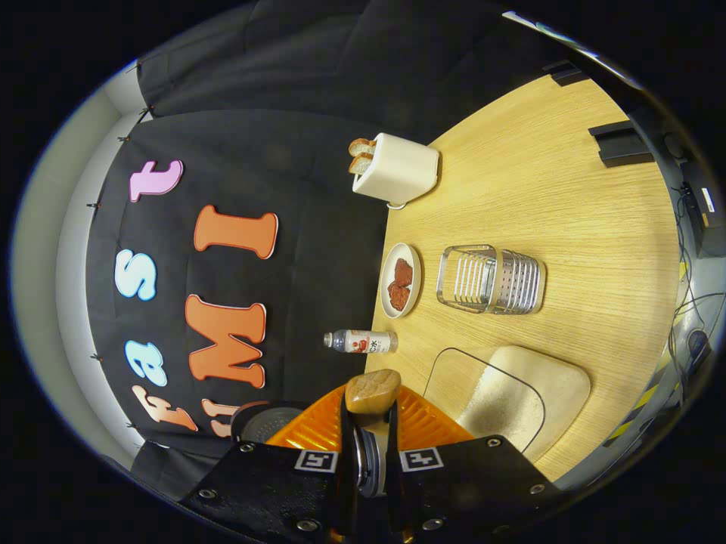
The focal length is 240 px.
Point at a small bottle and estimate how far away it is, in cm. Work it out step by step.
Location: (364, 341)
Opposite edges: (323, 340), (397, 343)
Span in the image = √((397 - 323)² + (343 - 340)²) = 74 px
Real span ≈ 19.6 cm
Depth = focal length · real span / span in the image = 240 · 19.6 / 74 = 63.6 cm
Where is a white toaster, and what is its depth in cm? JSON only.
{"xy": [398, 171], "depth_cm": 46.6}
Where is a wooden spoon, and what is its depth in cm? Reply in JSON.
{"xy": [373, 391], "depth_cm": 10.8}
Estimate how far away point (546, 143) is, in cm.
21.6
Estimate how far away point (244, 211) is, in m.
0.727
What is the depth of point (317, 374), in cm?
84.3
